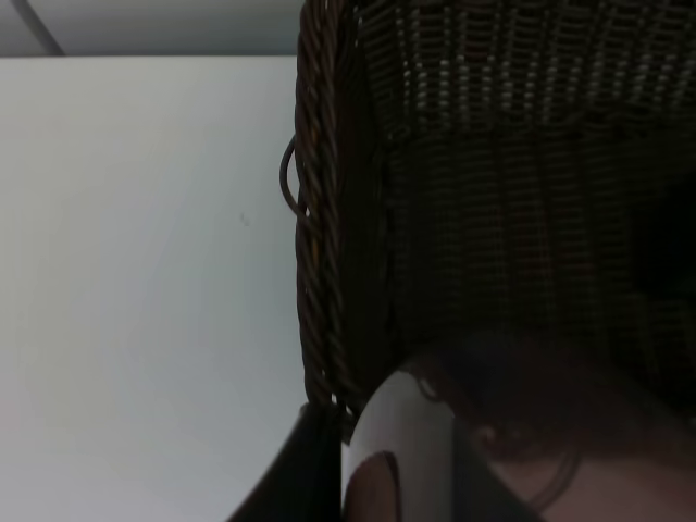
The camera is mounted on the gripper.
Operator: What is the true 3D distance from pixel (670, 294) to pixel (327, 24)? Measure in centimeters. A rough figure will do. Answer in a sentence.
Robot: Pixel (327, 24) lies at a distance from pixel (670, 294) of about 20 cm.
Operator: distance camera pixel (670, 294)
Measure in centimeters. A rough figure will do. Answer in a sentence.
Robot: The distance between the lens and pixel (670, 294) is 32 cm.
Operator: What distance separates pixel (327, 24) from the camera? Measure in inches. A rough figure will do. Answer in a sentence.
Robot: From the lens, pixel (327, 24) is about 10 in away.
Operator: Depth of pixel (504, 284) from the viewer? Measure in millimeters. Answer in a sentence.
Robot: Pixel (504, 284) lies at roughly 322 mm from the camera.
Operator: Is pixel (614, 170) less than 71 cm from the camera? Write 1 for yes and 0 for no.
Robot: 1
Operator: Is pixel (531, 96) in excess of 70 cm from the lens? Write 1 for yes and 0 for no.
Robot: 0
